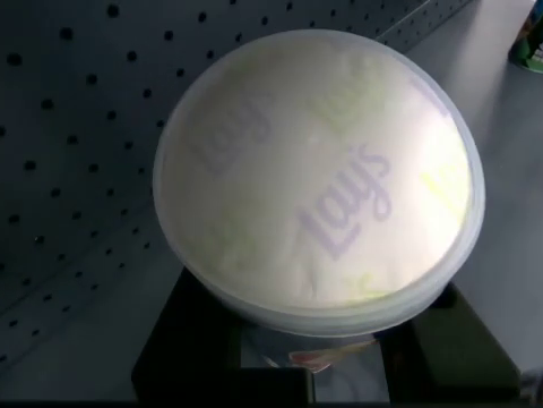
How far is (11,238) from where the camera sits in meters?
0.22

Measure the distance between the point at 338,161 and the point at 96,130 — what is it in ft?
0.64

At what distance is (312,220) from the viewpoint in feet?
0.20

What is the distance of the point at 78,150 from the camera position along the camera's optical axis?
218mm

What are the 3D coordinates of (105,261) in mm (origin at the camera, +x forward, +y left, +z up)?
(288, 129, -45)

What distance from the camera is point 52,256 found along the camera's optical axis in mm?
250

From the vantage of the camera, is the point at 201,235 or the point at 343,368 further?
the point at 343,368

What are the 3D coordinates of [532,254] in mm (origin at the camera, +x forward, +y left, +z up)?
(282, -205, -40)

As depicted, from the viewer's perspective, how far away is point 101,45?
0.19 metres

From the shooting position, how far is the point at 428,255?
0.204ft

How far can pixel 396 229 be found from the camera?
62 mm

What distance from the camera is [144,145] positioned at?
0.825 ft

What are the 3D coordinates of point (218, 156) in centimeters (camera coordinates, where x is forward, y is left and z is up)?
(6.7, 0.9, 0.8)

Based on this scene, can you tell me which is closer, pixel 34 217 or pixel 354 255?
pixel 354 255

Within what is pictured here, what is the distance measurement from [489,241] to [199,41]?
265 mm

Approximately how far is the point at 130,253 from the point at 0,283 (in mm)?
90

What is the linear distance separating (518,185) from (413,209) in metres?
0.32

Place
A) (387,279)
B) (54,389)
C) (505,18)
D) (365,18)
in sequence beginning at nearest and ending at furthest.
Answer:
(387,279), (54,389), (365,18), (505,18)

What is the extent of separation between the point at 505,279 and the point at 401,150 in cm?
26.5

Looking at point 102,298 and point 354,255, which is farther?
point 102,298

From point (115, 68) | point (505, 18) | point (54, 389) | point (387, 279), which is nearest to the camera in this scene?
point (387, 279)

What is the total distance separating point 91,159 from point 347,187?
20.7 cm

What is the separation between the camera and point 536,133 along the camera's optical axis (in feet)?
1.17
